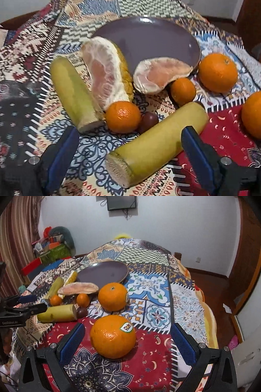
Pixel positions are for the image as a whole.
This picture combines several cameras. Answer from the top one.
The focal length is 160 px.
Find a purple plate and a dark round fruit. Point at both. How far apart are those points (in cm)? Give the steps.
Purple plate: at (145, 40), depth ≈ 28.6 cm
Dark round fruit: at (148, 121), depth ≈ 16.2 cm
Gap across the image ≈ 12.1 cm
Depth gap = 28.6 - 16.2 = 12.4 cm
Total distance = √(gap across the image² + depth gap²) = √(12.1² + 12.4²) = 17.3 cm
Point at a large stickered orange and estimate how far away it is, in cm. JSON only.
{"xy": [259, 114], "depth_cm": 14.0}
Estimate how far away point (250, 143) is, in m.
0.15
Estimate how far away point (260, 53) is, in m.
1.25
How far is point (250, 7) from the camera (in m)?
1.44
